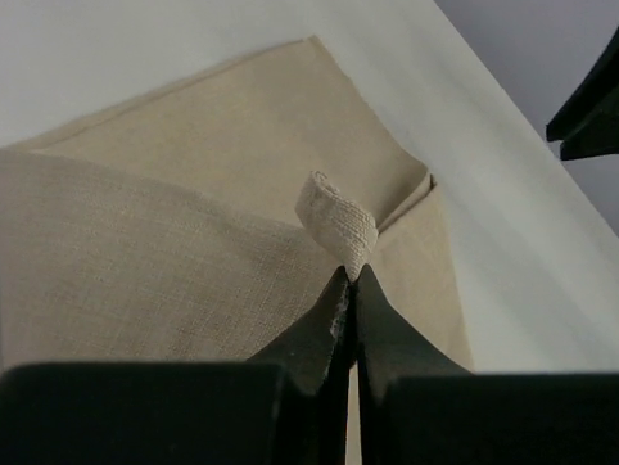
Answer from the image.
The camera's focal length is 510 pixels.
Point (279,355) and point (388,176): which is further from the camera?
point (388,176)

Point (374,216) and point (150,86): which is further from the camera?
point (374,216)

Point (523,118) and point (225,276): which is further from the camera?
point (523,118)

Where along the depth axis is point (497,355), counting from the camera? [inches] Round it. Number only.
15

